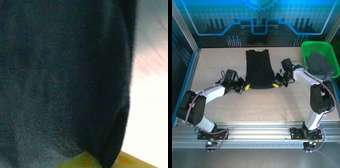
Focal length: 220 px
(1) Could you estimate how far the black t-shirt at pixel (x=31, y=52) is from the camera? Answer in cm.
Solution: 17.9
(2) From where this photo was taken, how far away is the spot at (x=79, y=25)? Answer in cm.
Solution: 14.6
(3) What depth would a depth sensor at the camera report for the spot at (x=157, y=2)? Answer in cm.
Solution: 13.0
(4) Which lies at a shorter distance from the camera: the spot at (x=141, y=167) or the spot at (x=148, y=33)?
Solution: spot at (x=141, y=167)
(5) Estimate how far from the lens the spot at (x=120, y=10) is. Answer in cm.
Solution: 13.0
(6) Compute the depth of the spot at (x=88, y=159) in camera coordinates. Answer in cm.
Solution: 8.1
